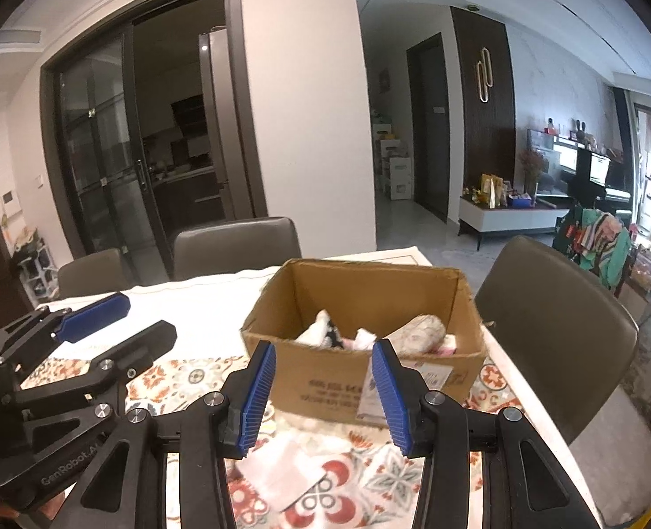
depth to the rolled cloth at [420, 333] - 0.9 feet
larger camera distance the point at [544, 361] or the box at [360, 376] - the point at [544, 361]
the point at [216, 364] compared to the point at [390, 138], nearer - the point at [216, 364]
